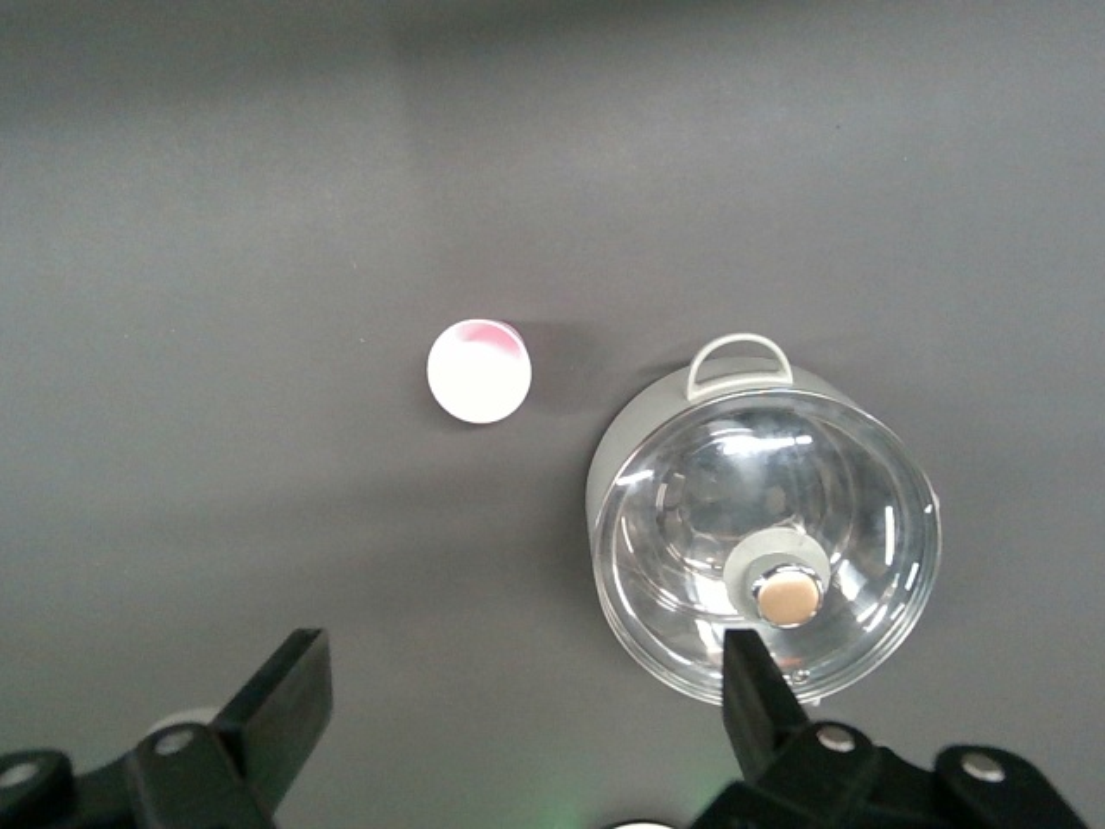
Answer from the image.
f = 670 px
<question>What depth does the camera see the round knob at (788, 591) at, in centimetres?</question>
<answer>Roughly 40.9 cm.</answer>
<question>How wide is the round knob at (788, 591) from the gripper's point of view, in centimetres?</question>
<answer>Roughly 4.0 cm.</answer>
